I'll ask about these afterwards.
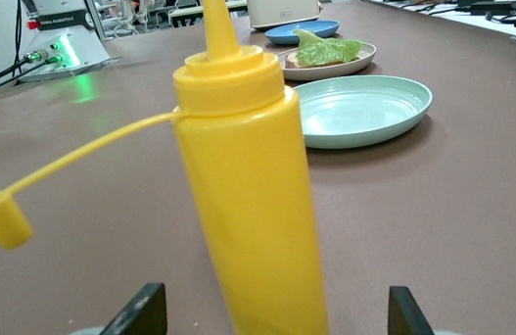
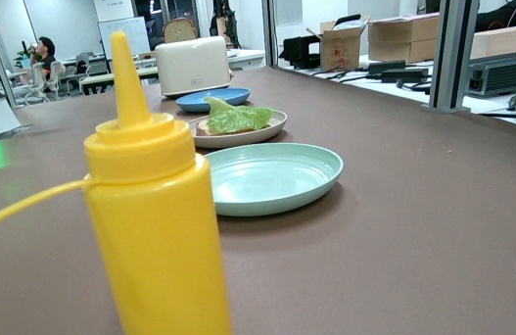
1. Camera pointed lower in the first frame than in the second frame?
yes
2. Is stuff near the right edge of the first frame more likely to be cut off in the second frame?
no
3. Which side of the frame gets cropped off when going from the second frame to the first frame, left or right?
right
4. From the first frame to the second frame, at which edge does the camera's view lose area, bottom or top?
bottom
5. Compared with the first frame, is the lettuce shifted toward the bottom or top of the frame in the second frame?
bottom
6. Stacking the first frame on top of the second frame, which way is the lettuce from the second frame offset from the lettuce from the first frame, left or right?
left
